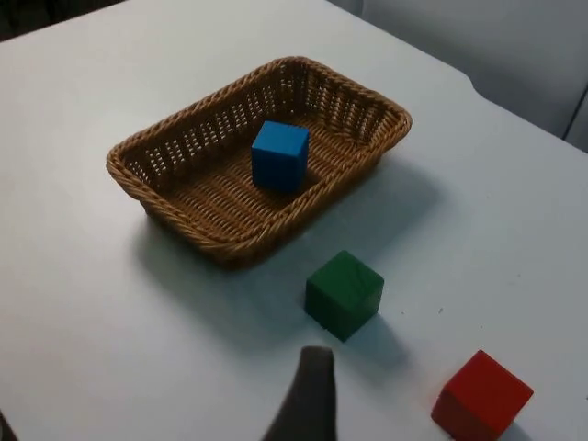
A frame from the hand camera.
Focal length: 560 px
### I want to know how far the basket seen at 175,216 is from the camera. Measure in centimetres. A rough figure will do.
Close to 50 centimetres.

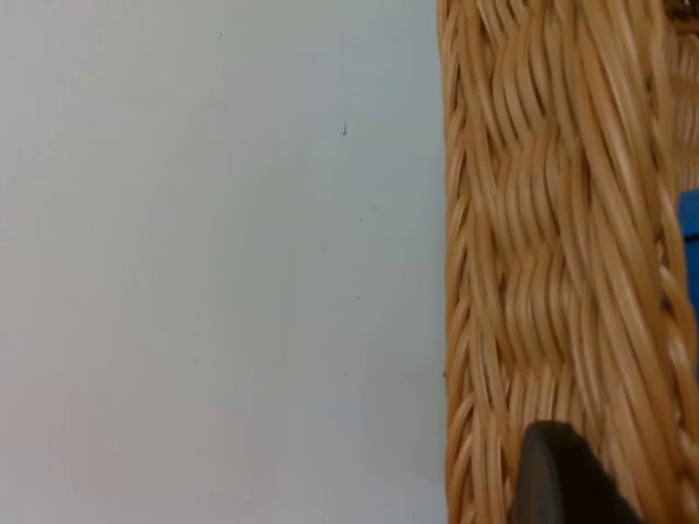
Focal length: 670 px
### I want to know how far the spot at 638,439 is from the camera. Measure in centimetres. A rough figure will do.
Close to 9 centimetres.

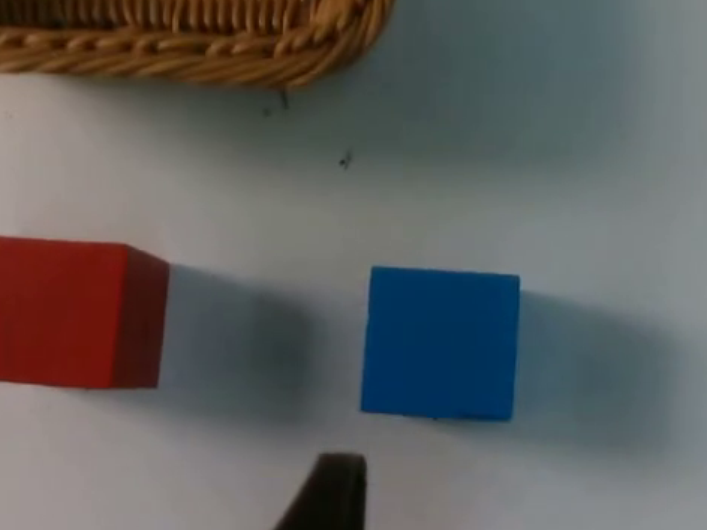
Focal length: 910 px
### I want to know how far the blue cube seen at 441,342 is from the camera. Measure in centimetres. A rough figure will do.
Close to 30 centimetres.

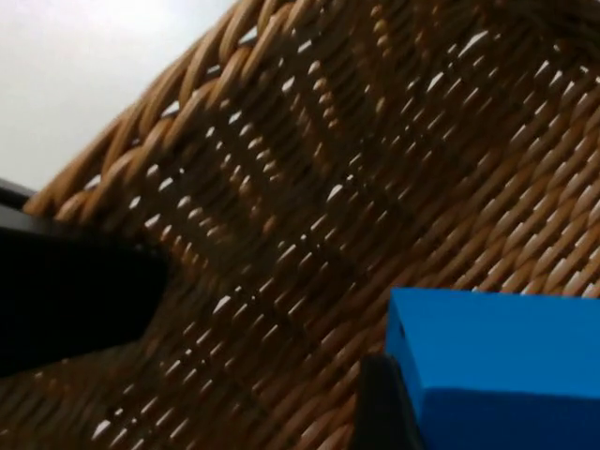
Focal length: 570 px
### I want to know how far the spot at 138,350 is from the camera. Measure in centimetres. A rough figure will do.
Close to 17 centimetres.

